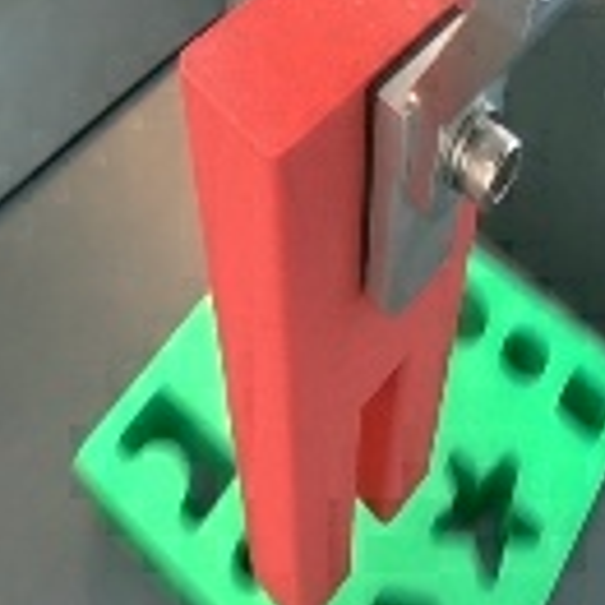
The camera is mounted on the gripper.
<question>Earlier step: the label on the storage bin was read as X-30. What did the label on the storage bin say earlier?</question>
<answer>The storage bin's label said X-30.</answer>
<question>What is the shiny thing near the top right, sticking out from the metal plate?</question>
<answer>It is a metal bolt or screw.</answer>
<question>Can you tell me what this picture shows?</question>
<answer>A red block with a notch in its lower end is held by a metal gripper above a green board with cut-out holes of various shapes.</answer>
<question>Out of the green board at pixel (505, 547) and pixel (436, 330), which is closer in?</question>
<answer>Pixel (436, 330)</answer>
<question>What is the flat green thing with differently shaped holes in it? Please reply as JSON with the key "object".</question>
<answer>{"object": "shape-sorting board"}</answer>
